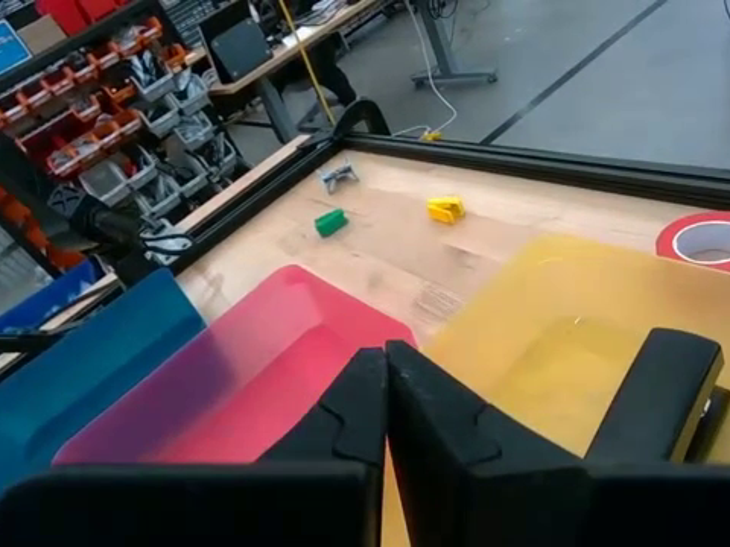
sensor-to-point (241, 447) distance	0.4 meters
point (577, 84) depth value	2.5 meters
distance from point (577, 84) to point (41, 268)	2.9 meters
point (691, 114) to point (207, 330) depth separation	1.5 meters
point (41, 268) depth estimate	2.4 meters
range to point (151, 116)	2.1 meters
